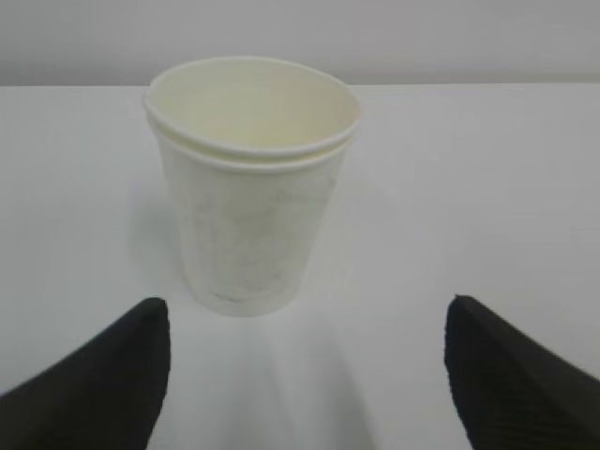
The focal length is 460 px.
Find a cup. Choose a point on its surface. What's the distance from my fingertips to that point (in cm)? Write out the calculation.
Where the fingertips would meet: at (308, 331), depth ≈ 12.0 cm
Cup: at (255, 131), depth ≈ 19.3 cm
Ahead = object depth − fingertip depth = 19.3 − 12.0 = 7.3 cm
Right of the fingertips ≈ -2.1 cm
Down from the fingertips ≈ -6.4 cm
Total distance = √(ahead² + right² + down²) = √(7.3² + (-2.1)² + (-6.4)²) = 9.9 cm
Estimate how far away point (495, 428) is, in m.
0.094
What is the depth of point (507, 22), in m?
0.421
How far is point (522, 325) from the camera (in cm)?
20.4
